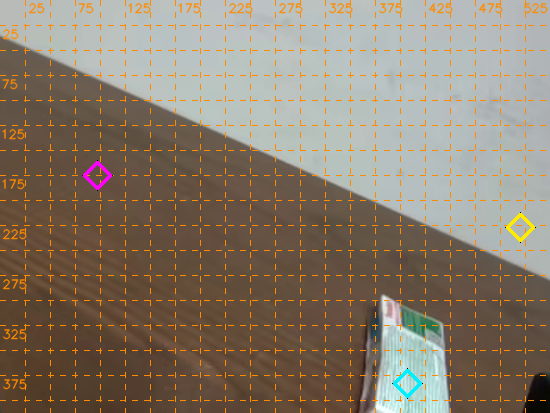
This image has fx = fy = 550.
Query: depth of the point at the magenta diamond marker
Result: I'd estimate 0.475 metres.
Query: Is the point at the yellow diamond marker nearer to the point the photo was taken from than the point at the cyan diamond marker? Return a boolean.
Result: false
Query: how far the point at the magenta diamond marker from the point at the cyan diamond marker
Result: Straight line: 0.305 metres.
